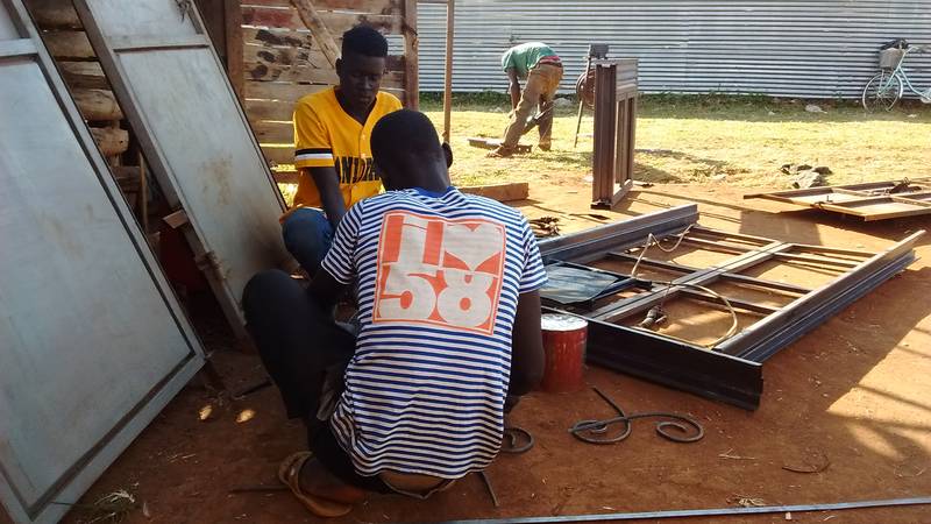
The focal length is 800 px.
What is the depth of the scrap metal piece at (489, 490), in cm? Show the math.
Edges: (481, 471), (499, 506)
Actual size: about 14.0 cm
Size in the image = sqrt((499 - 481)^2 + (506 - 471)^2) = 39 px
Depth = focal length * actual size / size in the image = 800 * 14.0 / 39 = 287.2 cm
